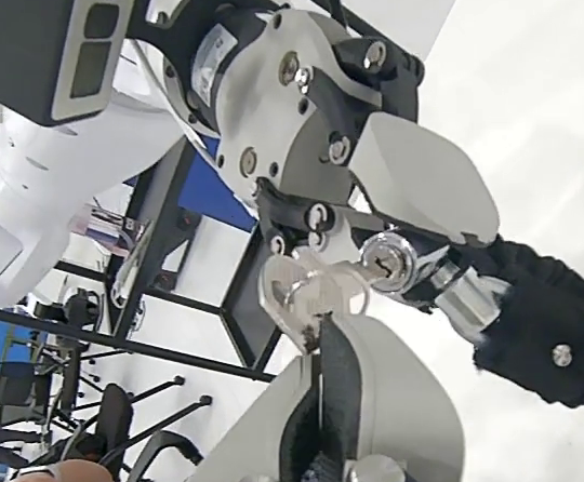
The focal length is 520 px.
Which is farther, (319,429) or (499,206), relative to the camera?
(499,206)

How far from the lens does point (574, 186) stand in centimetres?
44.1

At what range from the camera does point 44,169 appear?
0.38 metres

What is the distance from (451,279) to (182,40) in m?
0.16

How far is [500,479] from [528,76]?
1.292ft

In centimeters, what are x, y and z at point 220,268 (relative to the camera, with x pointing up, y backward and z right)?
(-15.7, -280.5, -40.2)

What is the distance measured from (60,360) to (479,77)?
4.26 metres

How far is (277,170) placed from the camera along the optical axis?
215 millimetres

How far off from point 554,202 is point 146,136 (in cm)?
33.7

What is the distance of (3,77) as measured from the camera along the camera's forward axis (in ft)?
0.53

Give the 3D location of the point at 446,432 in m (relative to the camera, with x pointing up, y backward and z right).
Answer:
(-0.037, -0.094, 0.029)

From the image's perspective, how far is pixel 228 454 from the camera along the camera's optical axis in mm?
92

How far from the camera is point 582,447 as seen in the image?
0.34 m

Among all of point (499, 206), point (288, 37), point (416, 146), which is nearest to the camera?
point (416, 146)

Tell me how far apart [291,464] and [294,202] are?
126mm

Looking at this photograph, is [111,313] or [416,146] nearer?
[416,146]

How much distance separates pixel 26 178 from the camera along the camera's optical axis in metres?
0.39

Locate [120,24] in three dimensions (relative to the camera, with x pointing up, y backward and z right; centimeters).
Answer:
(6.4, -17.5, -5.3)

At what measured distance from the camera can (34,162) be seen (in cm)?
38.0

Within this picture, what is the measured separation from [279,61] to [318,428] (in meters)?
0.15

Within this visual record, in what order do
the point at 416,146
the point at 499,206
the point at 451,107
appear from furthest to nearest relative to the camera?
the point at 451,107, the point at 499,206, the point at 416,146

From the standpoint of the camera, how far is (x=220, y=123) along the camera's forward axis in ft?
0.78

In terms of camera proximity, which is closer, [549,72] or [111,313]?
[549,72]
